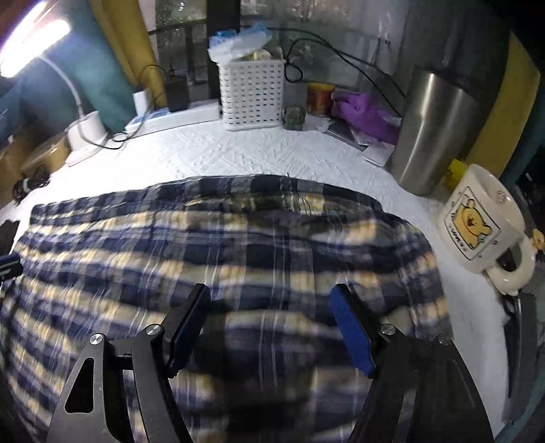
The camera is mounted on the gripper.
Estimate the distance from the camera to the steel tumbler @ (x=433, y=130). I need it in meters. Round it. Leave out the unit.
0.15
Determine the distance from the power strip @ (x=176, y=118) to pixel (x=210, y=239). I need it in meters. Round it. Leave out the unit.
0.29
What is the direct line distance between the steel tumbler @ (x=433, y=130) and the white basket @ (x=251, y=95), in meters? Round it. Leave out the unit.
0.24
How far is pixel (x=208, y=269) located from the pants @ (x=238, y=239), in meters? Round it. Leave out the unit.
0.03
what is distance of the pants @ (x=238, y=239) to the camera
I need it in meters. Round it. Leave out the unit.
0.14
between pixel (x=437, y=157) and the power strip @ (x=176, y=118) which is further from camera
power strip @ (x=176, y=118)
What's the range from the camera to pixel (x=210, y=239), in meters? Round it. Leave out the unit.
0.14
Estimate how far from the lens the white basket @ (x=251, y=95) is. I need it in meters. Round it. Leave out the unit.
0.25
